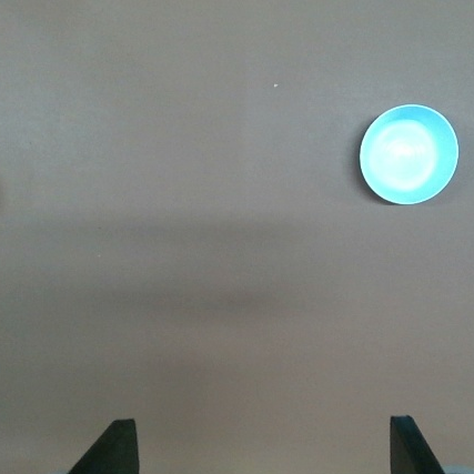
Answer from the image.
Question: What would you say the width of the light blue bowl is? Answer in cm. Digits only.
Answer: 12.3

Question: How far is the light blue bowl from where the picture was taken? Answer in cm. Digits only.
Answer: 56.3

